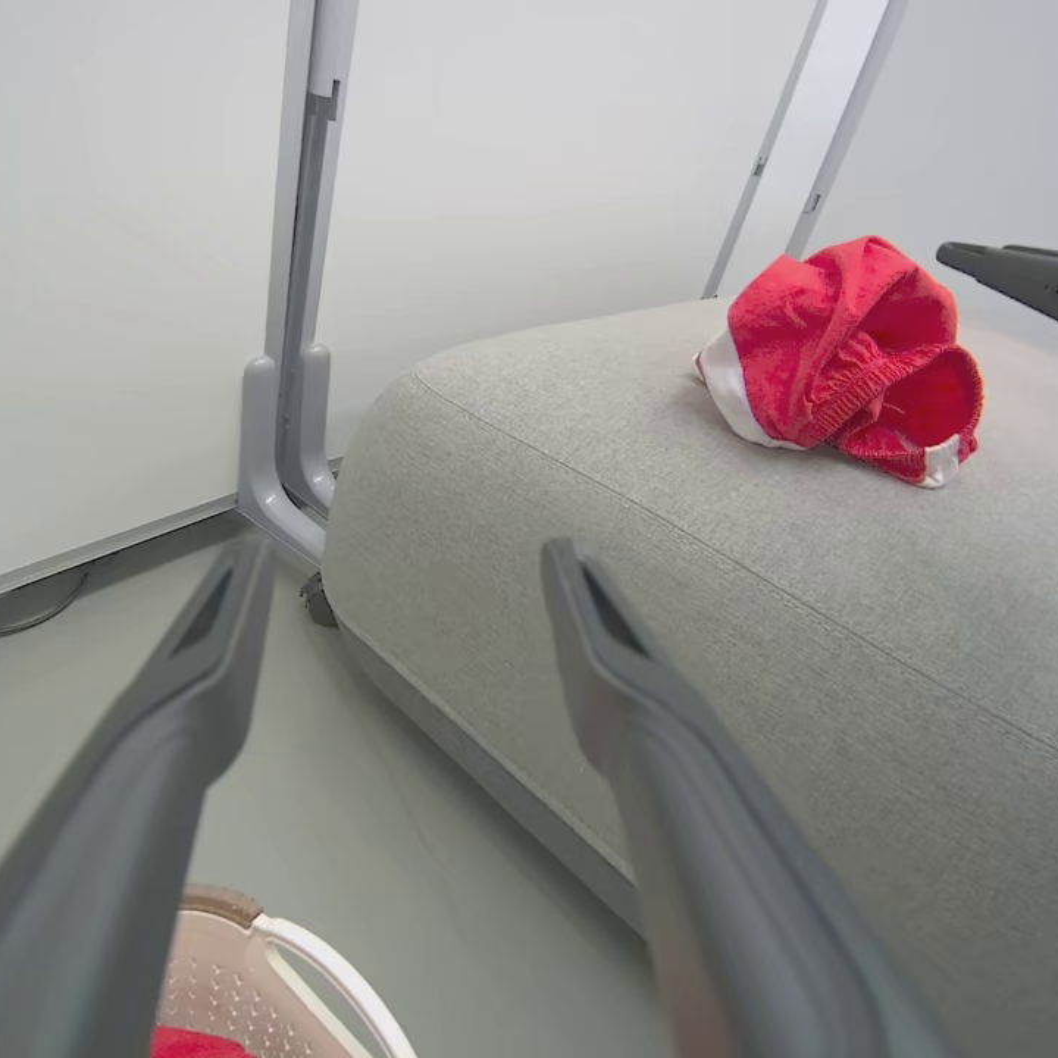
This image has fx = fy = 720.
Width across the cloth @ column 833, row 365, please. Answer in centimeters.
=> 15.5 cm.
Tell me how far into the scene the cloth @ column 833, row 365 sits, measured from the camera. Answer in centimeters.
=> 41.6 cm.
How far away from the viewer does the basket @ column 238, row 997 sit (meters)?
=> 0.370 m.
